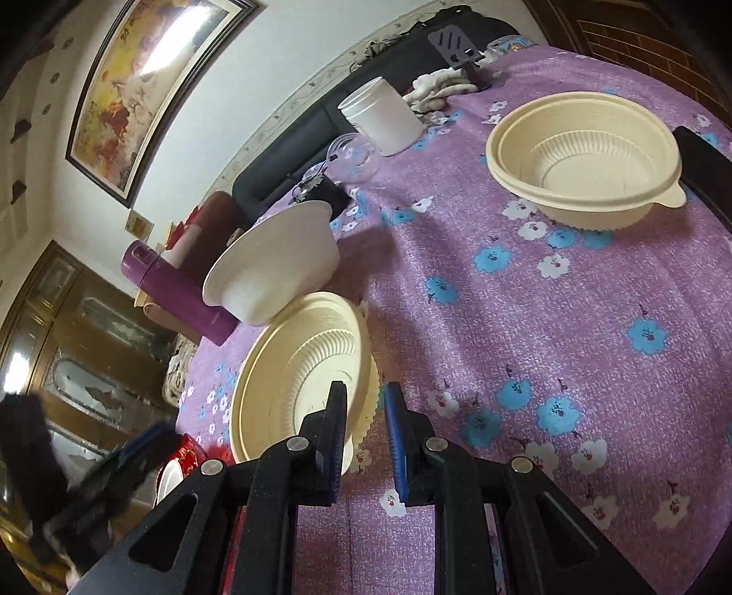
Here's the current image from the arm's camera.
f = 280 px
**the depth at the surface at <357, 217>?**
From the lens, the surface at <357, 217> is about 33.0 cm away.

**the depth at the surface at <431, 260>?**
From the lens, the surface at <431, 260> is about 19.7 cm away.

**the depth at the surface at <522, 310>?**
From the lens, the surface at <522, 310> is about 14.5 cm away.

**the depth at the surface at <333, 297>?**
From the lens, the surface at <333, 297> is about 19.2 cm away.

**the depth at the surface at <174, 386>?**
From the lens, the surface at <174, 386> is about 205.0 cm away.

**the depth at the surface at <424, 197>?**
From the lens, the surface at <424, 197> is about 25.7 cm away.

